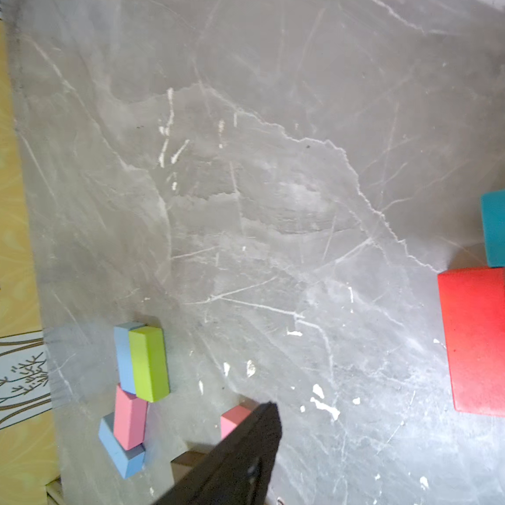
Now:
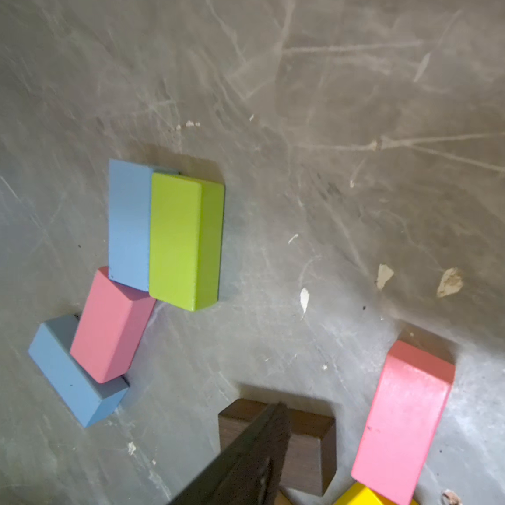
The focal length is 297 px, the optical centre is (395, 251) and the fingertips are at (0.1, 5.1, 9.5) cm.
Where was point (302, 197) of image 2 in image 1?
[190, 330]
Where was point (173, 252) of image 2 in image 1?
[140, 370]
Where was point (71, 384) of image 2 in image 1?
[116, 453]
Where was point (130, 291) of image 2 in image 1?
[129, 395]
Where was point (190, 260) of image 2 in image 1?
[147, 374]
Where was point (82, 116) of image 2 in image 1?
[109, 301]
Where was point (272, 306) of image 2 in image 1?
[190, 393]
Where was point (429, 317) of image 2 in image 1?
[247, 389]
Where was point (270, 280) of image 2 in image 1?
[187, 378]
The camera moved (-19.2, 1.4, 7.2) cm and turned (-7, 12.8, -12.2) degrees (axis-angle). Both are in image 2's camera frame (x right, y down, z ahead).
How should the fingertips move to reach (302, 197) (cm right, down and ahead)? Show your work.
In image 1: (190, 330)
Lens distortion: small
Corrected for the turn = (190, 330) rotated by (7, -12.8, 12.2) degrees = (66, 244)
Disparity in x = 66 − 302 = -236 px
Pixels from centre = 66 − 395 = -329 px
Depth = (focal length × move right − pixels from centre × move ahead) ÷ disparity = (297 × (-19.2) − (-329) × 7.2) ÷ (-236) = (-5702.4 − (-2368.8)) ÷ (-236) = -3333.6 ÷ (-236) = 14.1 cm
Right of the camera ≈ -4.4 cm
Down from the camera ≈ -2.4 cm
From the fingertips = (right, down, depth) − fingertips = (-4.4, -2.4, 14.1) − (0.1, 5.1, 9.5) = (-4.5, -7.5, 4.6) cm
Between the fingers? no
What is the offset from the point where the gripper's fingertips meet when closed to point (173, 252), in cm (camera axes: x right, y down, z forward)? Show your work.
In image 1: (140, 370)
Lens distortion: small
Corrected for the turn = (140, 370) rotated by (7, -12.8, 12.2) degrees = (-15, 279)
Disparity in x = -15 − 173 = -188 px
Pixels from centre = -15 − 395 = -410 px
Depth = (focal length × move right − pixels from centre × move ahead) ÷ disparity = (297 × (-19.2) − (-410) × 7.2) ÷ (-188) = (-5702.4 − (-2952)) ÷ (-188) = -2750.4 ÷ (-188) = 14.6 cm
Right of the camera = (x − centre x) × depth ÷ focal length = (173 − 395) × 14.6 ÷ 297 = -10.9 cm
Down from the camera = (y − centre y) × depth ÷ focal length = (252 − 251) × 14.6 ÷ 297 = 0.0 cm
From the fingertips = (right, down, depth) − fingertips = (-10.9, 0.0, 14.6) − (0.1, 5.1, 9.5) = (-11.0, -5.1, 5.1) cm
Between the fingers? no
